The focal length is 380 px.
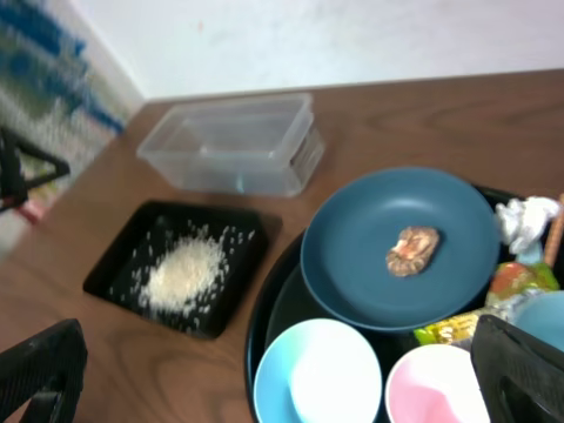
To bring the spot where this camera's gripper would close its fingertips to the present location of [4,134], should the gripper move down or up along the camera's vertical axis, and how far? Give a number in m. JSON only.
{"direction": "up", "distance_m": 0.105}

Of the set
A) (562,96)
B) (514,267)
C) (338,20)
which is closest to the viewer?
(514,267)

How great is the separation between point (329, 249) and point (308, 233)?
0.036m

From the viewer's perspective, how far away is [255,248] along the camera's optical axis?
0.516m

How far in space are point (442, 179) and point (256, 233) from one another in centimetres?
24.0

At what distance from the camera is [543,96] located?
0.506 meters

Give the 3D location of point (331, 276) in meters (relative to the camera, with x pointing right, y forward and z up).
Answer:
(0.059, 0.448, -0.076)

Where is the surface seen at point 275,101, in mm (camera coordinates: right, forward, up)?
(-10, 596, 172)

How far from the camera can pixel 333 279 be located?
1.462 ft

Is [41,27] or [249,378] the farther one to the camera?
[41,27]

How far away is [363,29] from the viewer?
617 mm

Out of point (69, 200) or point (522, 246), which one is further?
point (69, 200)

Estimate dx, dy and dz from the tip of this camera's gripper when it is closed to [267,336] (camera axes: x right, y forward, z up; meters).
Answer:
(-0.016, 0.349, -0.111)

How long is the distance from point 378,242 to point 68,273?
22.49 inches

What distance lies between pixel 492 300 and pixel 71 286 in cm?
65.4

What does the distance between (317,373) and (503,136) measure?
376 millimetres

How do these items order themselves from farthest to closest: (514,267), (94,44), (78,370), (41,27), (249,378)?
(94,44) → (41,27) → (249,378) → (514,267) → (78,370)

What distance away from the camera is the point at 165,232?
65.1cm

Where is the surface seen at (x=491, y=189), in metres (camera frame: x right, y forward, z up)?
(0.233, 0.422, 0.024)

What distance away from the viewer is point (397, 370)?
0.286 meters

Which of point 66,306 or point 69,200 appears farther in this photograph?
point 69,200

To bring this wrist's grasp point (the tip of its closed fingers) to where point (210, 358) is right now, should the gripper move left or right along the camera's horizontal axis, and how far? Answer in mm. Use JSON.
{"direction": "left", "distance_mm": 85}

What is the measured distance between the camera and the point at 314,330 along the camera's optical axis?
1.265 feet

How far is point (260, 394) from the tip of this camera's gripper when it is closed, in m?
0.304

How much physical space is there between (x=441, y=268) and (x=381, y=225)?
92mm

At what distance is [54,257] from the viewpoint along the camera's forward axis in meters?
0.755

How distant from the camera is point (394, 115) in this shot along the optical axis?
0.609 m
